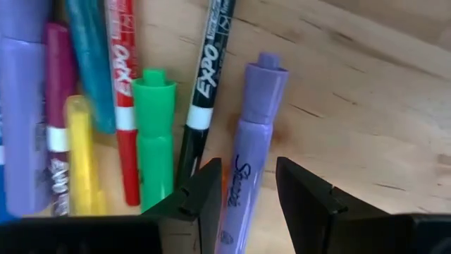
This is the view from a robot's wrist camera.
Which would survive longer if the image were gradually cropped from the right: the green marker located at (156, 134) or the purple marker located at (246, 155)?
The green marker.
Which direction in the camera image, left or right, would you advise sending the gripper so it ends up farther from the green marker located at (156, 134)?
Right.
